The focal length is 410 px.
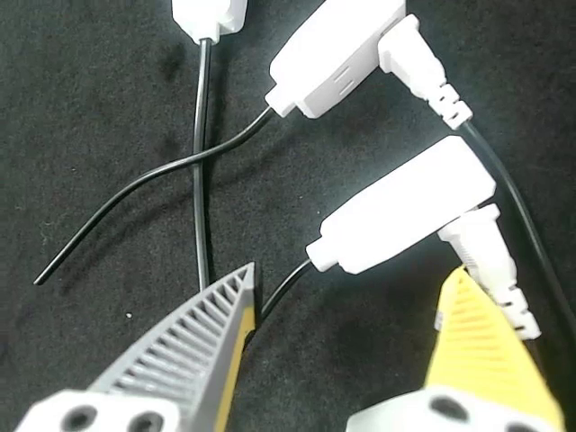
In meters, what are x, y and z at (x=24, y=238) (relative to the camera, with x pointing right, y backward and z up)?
(-0.121, -0.196, -0.013)

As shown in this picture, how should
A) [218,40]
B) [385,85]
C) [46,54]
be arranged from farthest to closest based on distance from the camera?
1. [46,54]
2. [218,40]
3. [385,85]

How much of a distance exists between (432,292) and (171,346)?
8.5cm

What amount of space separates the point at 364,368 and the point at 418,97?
0.316ft

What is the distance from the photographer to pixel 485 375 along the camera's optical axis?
0.252ft

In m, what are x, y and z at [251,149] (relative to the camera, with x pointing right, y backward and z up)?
(-0.011, -0.166, 0.025)

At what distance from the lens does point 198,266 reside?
0.528 ft

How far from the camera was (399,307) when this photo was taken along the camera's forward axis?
0.443ft

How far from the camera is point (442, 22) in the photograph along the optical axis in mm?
152

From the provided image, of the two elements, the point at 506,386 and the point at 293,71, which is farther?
the point at 293,71

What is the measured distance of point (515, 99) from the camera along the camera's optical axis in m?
0.138

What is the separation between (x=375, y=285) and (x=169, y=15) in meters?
0.157

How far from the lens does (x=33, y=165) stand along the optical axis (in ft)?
0.670

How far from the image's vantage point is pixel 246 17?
0.181 meters

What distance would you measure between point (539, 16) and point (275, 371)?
0.504 feet

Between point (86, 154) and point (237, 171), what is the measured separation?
0.080m

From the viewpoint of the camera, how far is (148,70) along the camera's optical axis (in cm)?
19.3

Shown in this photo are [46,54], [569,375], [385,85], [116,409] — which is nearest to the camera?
[116,409]

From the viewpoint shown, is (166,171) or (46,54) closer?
(166,171)

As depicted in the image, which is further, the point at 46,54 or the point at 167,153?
the point at 46,54

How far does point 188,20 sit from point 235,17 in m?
0.021

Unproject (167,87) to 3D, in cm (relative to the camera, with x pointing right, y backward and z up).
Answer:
(-5.1, -18.7, 5.6)

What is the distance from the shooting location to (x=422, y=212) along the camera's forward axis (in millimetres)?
116
